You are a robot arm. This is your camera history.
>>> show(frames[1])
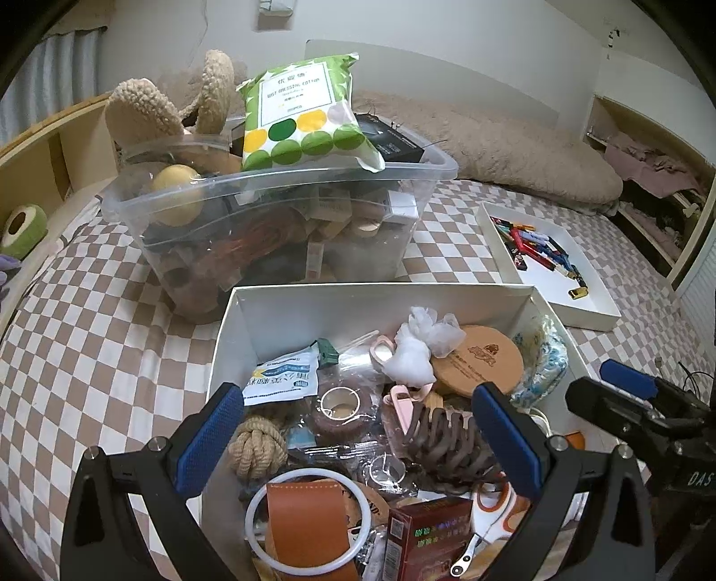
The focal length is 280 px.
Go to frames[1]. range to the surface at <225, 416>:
3.6 inches
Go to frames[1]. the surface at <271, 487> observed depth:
5.0 inches
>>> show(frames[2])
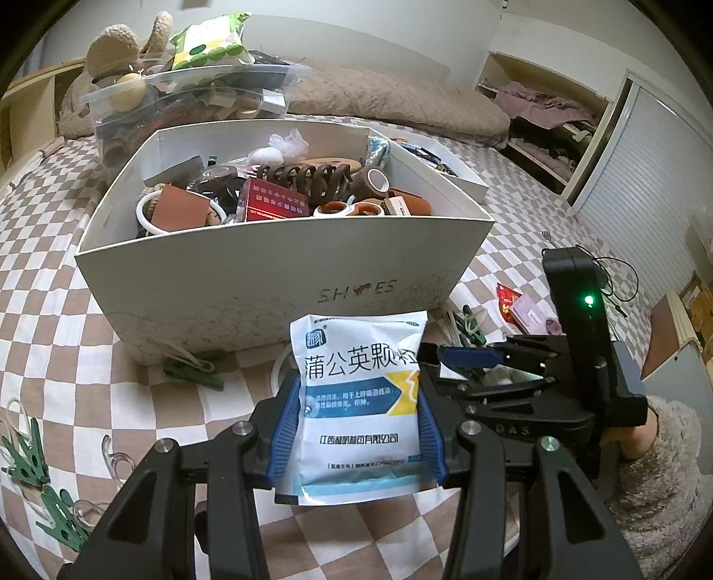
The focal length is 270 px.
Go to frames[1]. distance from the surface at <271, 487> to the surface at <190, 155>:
10.3 inches
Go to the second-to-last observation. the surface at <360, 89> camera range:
27.3 inches
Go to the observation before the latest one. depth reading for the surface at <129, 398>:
8.7 inches
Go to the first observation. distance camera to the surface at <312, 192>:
9.6 inches
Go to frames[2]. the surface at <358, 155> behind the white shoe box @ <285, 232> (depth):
9.2 inches
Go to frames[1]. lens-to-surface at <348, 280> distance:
14.3 inches
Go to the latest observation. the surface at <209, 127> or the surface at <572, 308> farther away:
The surface at <209, 127>
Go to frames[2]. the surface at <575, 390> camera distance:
4.6 inches
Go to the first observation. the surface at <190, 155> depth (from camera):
7.2 inches
